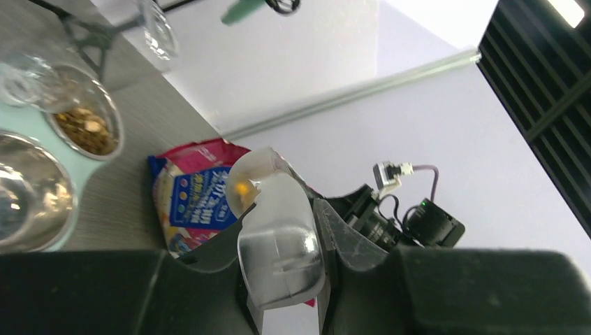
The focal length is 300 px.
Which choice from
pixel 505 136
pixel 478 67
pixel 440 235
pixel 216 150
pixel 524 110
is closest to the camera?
pixel 440 235

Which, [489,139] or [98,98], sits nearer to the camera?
[98,98]

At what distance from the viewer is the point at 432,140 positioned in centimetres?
95.5

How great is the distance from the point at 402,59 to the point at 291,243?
40.66 inches

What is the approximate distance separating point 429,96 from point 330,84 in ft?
1.105

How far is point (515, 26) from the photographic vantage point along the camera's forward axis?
1.956 m

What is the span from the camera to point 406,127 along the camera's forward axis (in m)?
0.990

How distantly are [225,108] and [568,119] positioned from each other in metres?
2.018

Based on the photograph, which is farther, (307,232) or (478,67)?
(478,67)

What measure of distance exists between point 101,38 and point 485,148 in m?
0.991

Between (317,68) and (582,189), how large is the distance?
192.4 centimetres

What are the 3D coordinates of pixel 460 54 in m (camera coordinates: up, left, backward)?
(0.377, -0.554, -1.003)

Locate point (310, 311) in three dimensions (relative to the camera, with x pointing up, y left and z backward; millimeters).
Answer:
(-407, -42, -850)

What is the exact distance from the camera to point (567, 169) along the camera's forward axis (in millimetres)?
1855

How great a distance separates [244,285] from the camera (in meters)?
0.079

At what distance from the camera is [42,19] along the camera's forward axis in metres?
0.433

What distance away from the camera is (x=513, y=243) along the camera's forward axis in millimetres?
802

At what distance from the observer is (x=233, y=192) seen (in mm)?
155

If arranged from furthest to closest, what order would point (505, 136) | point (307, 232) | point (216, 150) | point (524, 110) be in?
point (524, 110) > point (505, 136) > point (216, 150) > point (307, 232)

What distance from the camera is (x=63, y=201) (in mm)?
314

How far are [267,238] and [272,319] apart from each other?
0.886 m

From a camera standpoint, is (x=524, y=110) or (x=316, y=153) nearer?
(x=316, y=153)

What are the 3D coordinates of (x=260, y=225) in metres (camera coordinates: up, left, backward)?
(-0.018, 0.011, -0.093)
